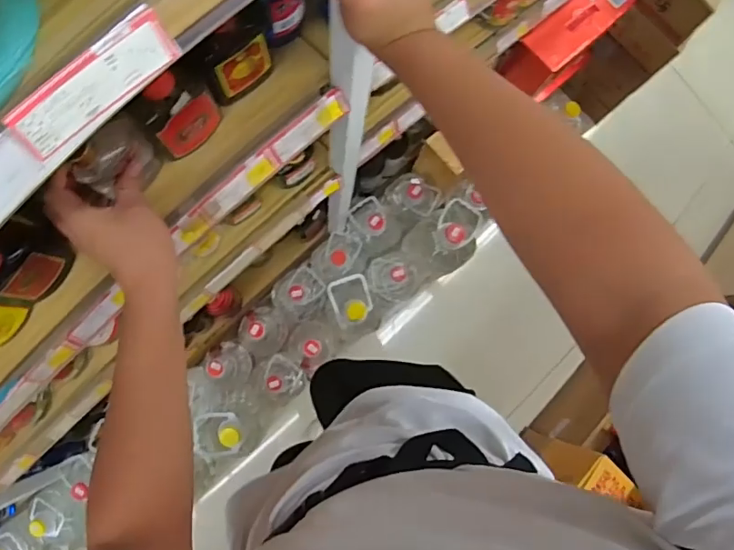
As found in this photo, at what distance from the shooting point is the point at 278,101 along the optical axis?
21.40 inches

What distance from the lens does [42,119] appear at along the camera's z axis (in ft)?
0.765

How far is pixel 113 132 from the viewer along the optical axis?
439 mm

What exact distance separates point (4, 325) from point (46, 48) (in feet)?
1.123

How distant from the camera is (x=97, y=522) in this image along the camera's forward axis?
0.385m

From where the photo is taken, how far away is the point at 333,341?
1.358 m

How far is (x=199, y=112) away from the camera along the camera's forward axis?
0.475 m

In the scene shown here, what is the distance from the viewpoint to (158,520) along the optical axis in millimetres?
395

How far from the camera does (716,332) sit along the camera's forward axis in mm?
226

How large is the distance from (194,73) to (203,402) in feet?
3.295

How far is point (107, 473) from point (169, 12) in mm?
354

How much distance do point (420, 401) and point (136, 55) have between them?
1.417 feet

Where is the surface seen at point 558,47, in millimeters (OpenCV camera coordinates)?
(404, -462, 1031)

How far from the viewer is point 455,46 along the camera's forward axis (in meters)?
0.345

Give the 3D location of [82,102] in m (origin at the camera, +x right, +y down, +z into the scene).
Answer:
(-0.139, -0.090, 0.246)

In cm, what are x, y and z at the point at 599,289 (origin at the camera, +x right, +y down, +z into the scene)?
(12.8, 0.6, 28.7)
